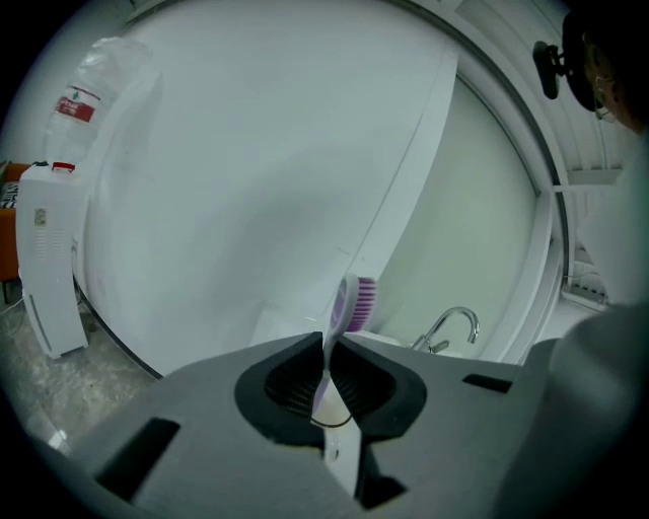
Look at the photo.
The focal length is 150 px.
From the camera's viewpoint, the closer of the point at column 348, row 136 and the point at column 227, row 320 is the point at column 348, row 136.
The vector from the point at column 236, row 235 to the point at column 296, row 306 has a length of 9.6in.
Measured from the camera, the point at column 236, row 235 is 14.0in away.
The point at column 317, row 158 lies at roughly 13.5in from the camera.
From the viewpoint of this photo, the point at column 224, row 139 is 12.0in away.
